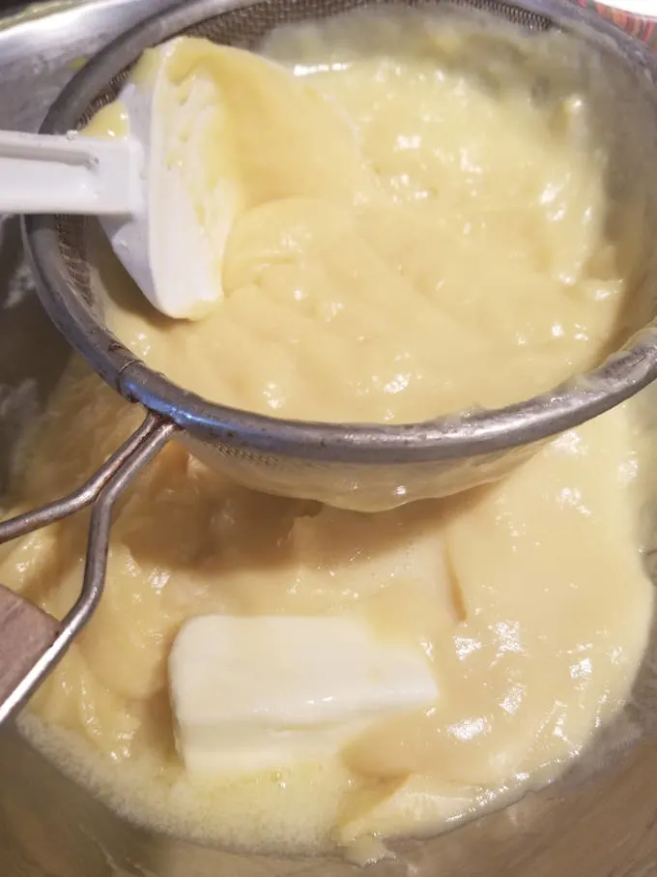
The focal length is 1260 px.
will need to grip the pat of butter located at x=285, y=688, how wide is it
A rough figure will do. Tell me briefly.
For the pat of butter located at x=285, y=688, the width is 4cm.
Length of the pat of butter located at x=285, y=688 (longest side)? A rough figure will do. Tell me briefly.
The longest visible dimension of the pat of butter located at x=285, y=688 is 7cm.
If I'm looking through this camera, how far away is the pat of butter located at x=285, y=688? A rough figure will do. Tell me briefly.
The depth of the pat of butter located at x=285, y=688 is 36cm.
